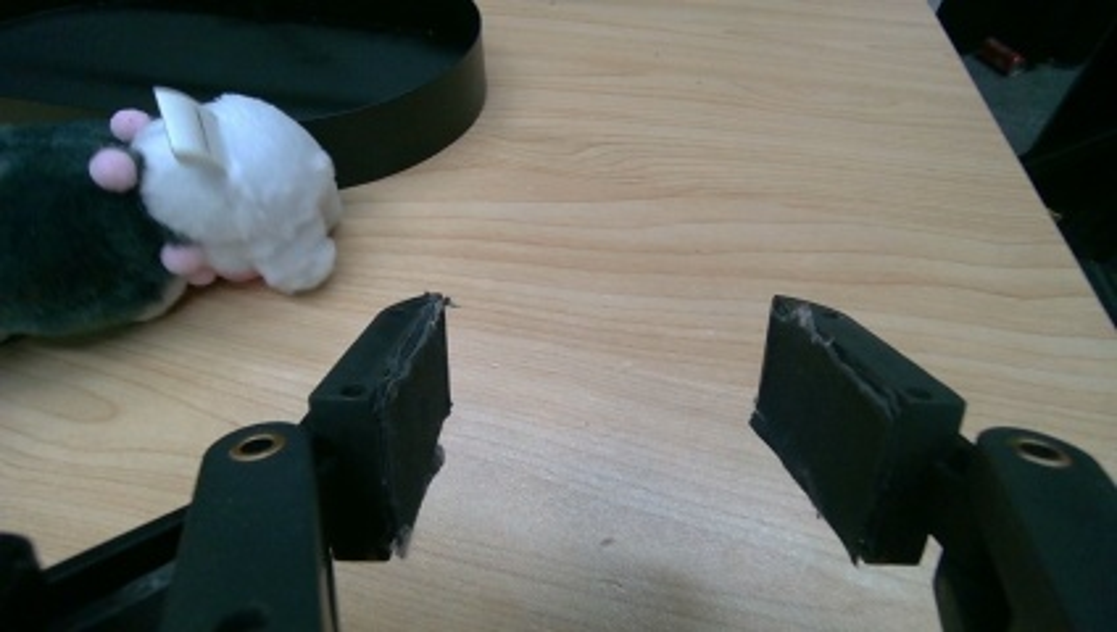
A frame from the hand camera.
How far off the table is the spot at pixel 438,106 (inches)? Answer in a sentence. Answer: Its height is 0.7 inches.
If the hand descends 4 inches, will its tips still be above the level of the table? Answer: nope
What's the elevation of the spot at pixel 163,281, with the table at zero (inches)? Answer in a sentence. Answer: Its height is 0.6 inches.
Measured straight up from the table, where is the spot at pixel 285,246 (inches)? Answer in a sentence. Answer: Its height is 0.8 inches.
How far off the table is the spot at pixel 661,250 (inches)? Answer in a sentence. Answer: It's 0.0 inches up.
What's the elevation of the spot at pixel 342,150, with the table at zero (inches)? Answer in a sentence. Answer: Its height is 0.6 inches.
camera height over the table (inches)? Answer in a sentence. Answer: The camera is at 5.2 inches.
